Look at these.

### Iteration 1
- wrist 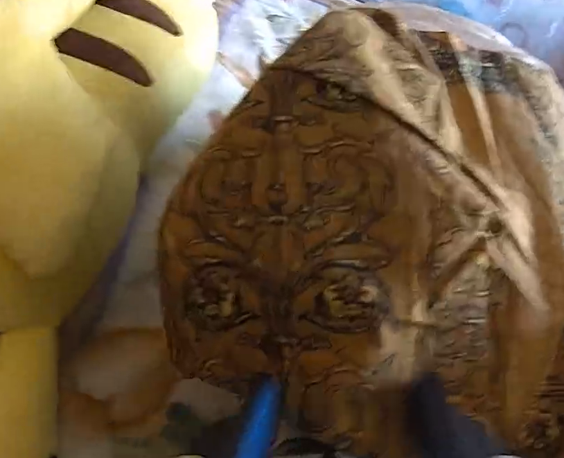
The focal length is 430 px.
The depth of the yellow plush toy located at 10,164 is 7.6 inches.
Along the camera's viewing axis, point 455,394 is 4.0 inches out.

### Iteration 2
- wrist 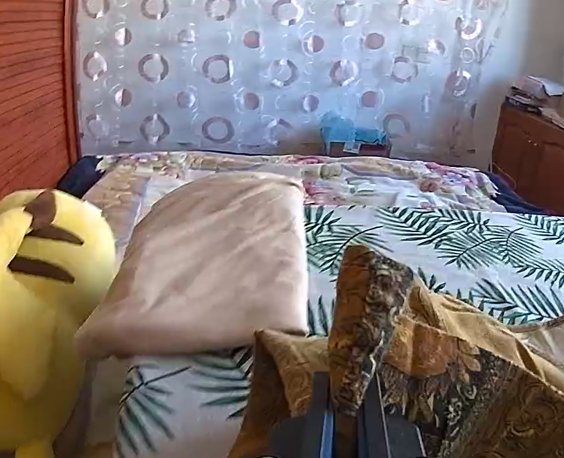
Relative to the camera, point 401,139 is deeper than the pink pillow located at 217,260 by 68.3 inches.
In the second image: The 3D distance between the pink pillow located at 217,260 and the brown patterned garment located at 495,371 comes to 9.8 inches.
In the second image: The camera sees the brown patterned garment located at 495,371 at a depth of 4.6 inches.
